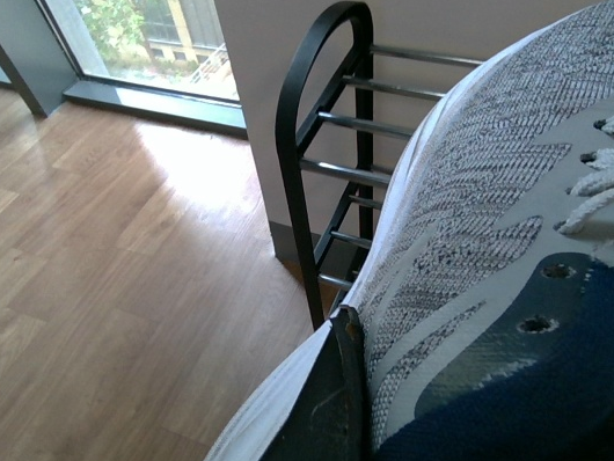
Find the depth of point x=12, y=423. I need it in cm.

Roughly 84.1 centimeters

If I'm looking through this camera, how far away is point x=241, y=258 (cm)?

Roughly 104.0 centimeters

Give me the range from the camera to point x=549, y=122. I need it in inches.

Roughly 4.1 inches

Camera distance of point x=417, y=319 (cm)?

Roughly 8.2 centimeters

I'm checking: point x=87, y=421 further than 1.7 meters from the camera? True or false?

False

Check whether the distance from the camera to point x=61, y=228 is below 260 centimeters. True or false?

True

